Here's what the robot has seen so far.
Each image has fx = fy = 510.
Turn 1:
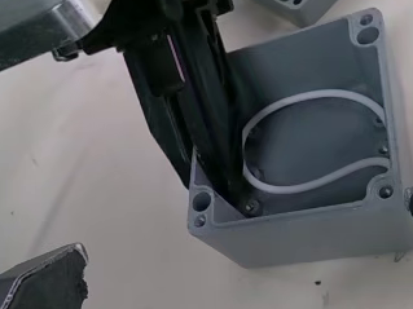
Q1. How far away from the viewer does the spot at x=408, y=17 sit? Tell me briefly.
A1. Somewhere near 229 millimeters.

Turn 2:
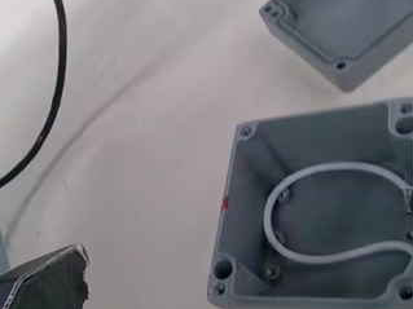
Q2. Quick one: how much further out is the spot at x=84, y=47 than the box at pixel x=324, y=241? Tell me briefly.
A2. Something like 159 millimeters.

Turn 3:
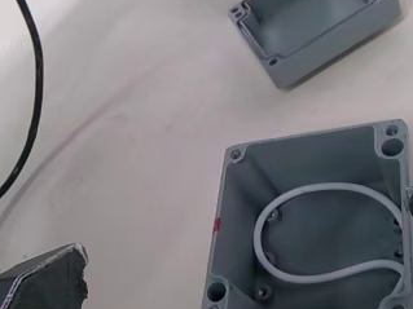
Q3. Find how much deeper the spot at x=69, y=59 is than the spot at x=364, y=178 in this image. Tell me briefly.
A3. by 166 millimeters

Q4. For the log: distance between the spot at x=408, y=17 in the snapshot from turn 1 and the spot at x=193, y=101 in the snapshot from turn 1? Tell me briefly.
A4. That's roughly 117 millimeters.

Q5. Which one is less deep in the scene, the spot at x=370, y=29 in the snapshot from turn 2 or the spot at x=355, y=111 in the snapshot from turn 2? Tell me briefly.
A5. The closer one is the spot at x=355, y=111 in the snapshot from turn 2.

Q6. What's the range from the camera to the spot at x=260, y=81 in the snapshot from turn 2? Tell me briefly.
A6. Roughly 280 millimeters from the viewpoint.

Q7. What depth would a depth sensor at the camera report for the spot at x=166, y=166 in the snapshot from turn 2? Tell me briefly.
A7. Roughly 275 millimeters from the viewpoint.

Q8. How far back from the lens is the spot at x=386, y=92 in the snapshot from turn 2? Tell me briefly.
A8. Maybe 243 millimeters.

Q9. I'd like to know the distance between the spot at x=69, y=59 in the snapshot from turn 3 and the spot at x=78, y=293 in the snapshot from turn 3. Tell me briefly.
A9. Somewhere around 291 millimeters.

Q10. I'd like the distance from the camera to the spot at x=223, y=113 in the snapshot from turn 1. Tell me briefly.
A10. About 186 millimeters from the camera.

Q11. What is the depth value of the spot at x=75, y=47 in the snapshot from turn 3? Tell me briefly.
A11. It's roughly 372 millimeters from the lens.

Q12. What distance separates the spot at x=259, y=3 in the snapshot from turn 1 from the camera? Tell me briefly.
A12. 272 millimeters or so.

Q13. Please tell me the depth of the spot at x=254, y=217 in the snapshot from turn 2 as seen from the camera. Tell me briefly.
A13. The depth is 205 millimeters.

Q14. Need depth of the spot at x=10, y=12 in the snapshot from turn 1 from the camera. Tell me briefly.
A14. It's roughly 102 millimeters from the lens.

